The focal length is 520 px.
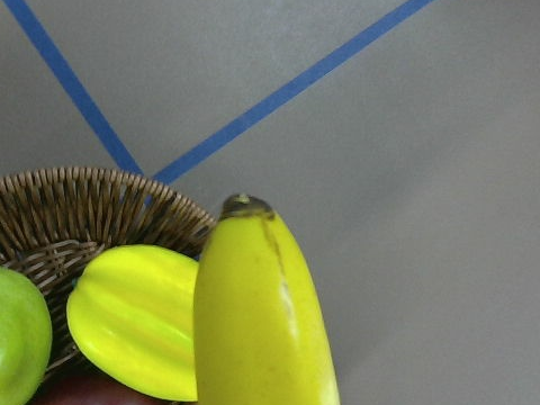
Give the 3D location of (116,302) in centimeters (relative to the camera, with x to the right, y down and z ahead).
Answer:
(-7.8, 5.1, 25.9)

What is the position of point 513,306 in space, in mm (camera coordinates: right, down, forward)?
(208, 89, 461)

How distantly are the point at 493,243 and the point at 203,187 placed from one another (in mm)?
253

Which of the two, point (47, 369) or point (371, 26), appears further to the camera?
point (371, 26)

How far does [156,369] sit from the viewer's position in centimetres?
26.2

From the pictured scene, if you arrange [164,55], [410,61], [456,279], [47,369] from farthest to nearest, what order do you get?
1. [456,279]
2. [410,61]
3. [164,55]
4. [47,369]

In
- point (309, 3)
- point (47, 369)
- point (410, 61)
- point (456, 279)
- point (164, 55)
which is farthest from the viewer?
point (456, 279)

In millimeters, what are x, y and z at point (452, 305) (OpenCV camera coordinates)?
(150, 85, 439)

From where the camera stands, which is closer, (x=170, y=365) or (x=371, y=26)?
(x=170, y=365)

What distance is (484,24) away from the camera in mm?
433

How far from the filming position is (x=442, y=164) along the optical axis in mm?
428

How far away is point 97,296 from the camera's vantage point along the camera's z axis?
0.258m

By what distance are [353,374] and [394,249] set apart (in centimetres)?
10.3

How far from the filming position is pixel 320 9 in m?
0.384

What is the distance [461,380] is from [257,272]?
374 millimetres

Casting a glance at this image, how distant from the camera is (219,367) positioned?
0.433 feet

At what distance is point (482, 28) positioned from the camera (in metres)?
0.432

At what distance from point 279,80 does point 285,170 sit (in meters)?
0.065

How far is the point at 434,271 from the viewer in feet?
1.415

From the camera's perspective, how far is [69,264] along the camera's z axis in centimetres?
29.8

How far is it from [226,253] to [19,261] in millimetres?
195

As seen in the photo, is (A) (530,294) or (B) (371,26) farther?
(A) (530,294)
